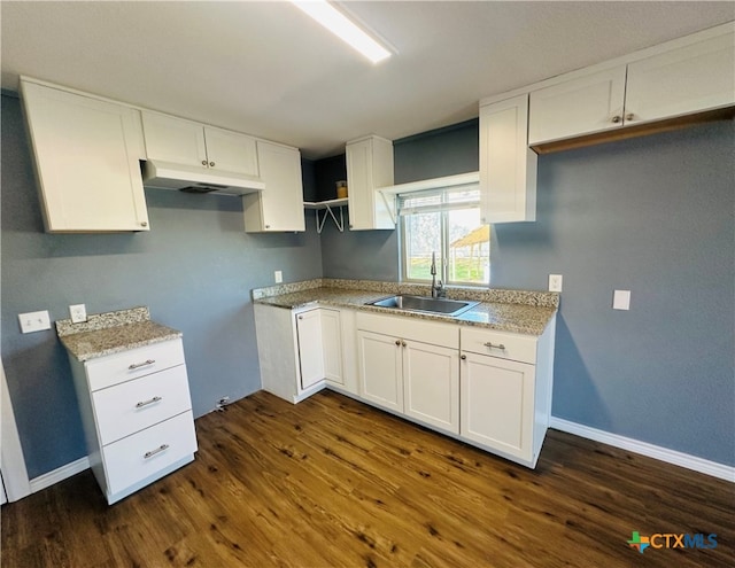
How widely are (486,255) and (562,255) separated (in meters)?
0.53

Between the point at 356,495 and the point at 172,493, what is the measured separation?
1085mm

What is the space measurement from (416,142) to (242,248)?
183cm

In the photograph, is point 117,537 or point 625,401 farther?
point 625,401

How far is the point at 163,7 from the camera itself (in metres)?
1.19

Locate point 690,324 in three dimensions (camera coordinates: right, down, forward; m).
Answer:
(1.84, 0.23, 1.79)

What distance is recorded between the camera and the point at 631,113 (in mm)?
1640

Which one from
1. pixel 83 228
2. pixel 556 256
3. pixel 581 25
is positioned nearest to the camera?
pixel 581 25

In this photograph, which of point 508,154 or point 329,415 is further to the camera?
point 329,415

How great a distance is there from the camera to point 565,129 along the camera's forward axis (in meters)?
1.83

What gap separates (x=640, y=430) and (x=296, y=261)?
3073mm

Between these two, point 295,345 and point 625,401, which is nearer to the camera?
point 625,401

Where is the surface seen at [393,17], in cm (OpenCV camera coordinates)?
(11, -111, 131)

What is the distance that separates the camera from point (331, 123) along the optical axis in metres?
2.42

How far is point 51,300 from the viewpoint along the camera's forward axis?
192 centimetres

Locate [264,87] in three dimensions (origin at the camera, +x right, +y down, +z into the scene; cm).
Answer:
(-60, -114, 183)

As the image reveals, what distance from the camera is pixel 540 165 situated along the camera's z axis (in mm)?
2148

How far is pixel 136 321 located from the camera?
223 centimetres

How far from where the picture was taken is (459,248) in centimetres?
268

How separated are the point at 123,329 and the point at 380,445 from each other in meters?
1.89

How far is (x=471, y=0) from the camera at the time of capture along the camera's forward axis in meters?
1.23

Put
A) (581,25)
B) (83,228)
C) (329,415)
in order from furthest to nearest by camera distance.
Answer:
(329,415)
(83,228)
(581,25)

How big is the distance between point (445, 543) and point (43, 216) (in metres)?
2.82
